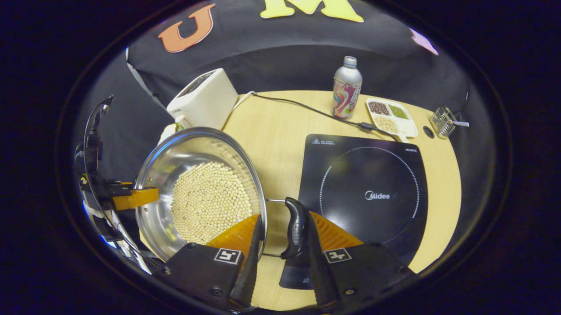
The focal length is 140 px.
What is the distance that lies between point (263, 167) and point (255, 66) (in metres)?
0.430

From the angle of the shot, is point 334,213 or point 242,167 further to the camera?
point 334,213

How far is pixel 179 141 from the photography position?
0.606ft

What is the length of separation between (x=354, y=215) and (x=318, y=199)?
71 millimetres

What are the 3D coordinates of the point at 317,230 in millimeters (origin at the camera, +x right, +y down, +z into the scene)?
(29, 66, 102)

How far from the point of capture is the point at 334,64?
14.07 inches

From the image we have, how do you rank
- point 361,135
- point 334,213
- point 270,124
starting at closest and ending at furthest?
point 334,213 → point 361,135 → point 270,124

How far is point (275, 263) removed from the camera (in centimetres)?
20.9

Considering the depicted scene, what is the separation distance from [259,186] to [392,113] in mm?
456

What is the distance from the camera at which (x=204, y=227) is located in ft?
0.584

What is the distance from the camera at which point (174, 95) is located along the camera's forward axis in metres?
0.519

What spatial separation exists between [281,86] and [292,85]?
0.048m

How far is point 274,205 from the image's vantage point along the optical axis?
0.271m

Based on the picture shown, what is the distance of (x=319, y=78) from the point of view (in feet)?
1.413

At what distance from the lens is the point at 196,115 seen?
0.292 meters

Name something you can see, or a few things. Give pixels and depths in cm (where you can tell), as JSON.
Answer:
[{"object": "flat black induction cooktop", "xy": [368, 197], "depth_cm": 20.2}, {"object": "small wire basket", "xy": [442, 121]}, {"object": "printed metal bottle", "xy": [346, 90], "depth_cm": 25.8}]

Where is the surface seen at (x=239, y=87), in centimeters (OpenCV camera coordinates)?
(-18.1, -35.6, 50.4)

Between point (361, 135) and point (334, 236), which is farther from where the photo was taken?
point (361, 135)
